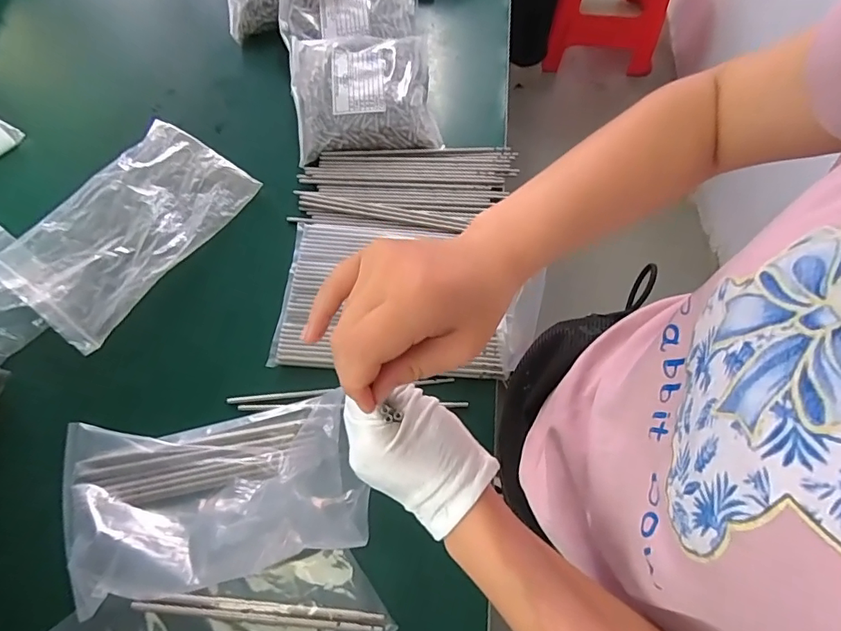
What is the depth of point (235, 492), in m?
0.46
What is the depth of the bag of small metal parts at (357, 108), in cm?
67.2
